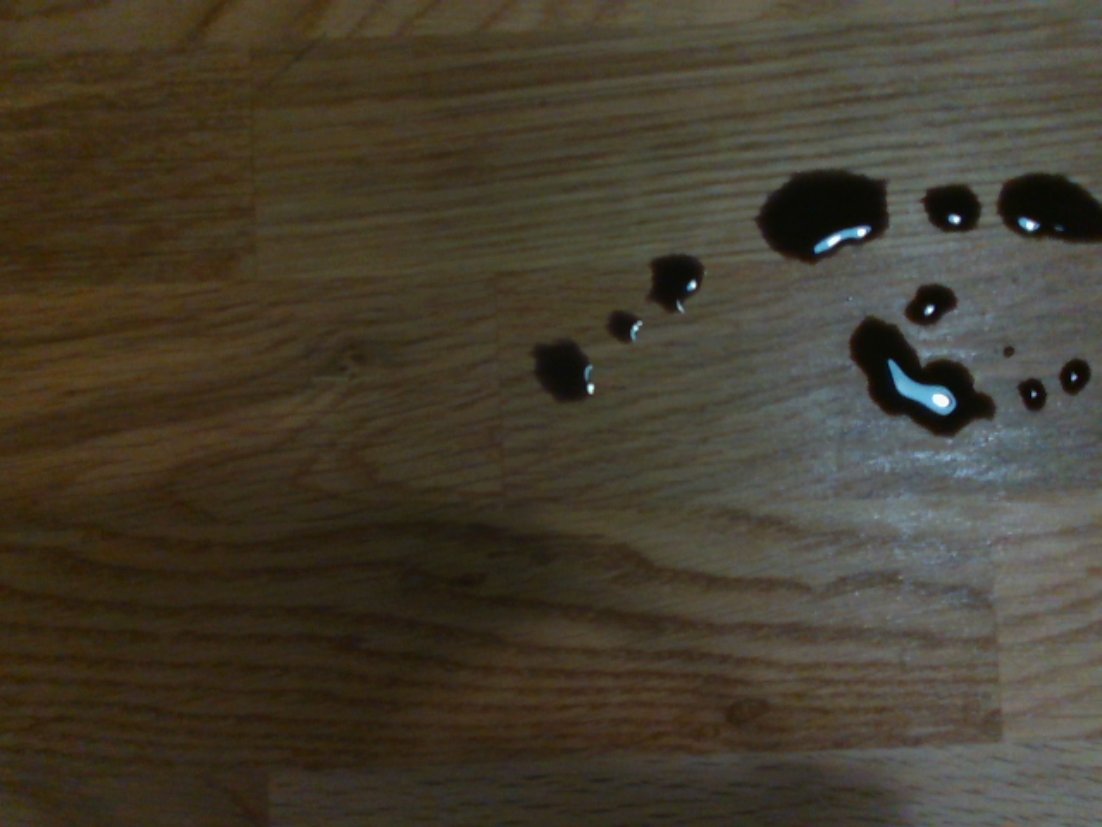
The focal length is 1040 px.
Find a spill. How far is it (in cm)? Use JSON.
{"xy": [823, 211], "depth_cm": 20.8}
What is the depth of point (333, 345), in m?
0.207
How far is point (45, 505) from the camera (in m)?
0.206
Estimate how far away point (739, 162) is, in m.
0.209
